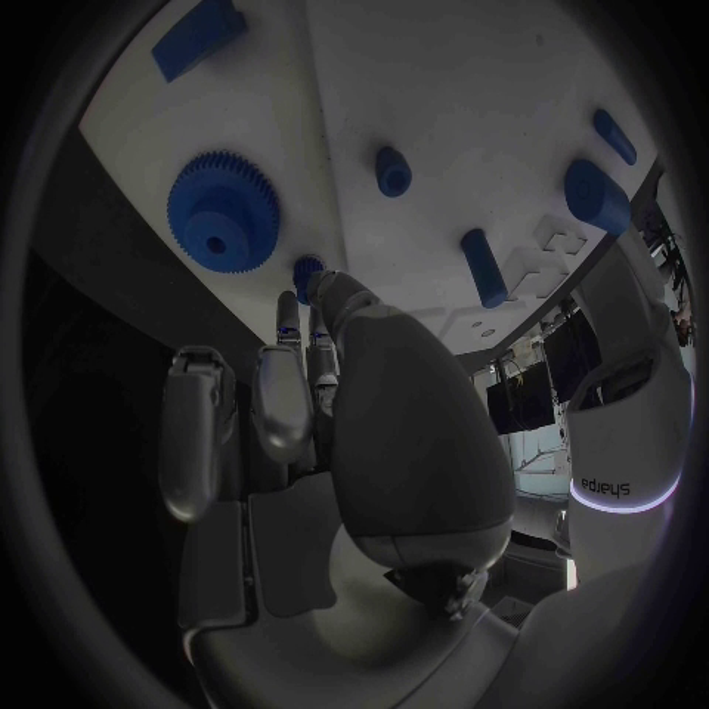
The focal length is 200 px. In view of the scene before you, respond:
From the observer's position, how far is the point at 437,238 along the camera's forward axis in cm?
10.4

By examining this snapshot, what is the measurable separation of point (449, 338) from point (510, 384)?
138.6 centimetres

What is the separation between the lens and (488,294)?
9.1 centimetres

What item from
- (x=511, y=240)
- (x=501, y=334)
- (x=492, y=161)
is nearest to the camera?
(x=492, y=161)

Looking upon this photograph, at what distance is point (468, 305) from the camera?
197 mm

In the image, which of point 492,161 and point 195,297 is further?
point 195,297

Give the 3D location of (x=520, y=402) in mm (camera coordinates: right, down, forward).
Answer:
(1157, 261, 1039)

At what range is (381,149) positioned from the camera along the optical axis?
0.062 meters

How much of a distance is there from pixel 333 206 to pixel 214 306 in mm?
135

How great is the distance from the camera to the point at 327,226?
0.108 meters

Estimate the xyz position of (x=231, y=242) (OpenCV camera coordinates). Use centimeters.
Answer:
(-5.8, -4.4, 8.1)

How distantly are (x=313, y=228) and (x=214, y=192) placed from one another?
0.058m

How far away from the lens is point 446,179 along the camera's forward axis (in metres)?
0.073

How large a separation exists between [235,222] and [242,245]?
0.012m

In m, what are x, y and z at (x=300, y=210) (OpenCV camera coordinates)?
(-0.027, -0.063, 0.096)

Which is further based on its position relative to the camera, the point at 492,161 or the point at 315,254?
the point at 315,254

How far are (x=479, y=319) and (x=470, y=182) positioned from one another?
6.96 inches

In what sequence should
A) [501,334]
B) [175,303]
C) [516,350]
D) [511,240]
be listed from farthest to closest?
[516,350] > [501,334] > [175,303] > [511,240]

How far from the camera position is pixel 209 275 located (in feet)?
0.397

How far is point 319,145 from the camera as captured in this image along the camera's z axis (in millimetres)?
68

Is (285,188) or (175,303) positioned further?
(175,303)

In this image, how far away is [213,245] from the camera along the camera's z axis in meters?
0.082

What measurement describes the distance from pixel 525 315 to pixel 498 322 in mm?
59
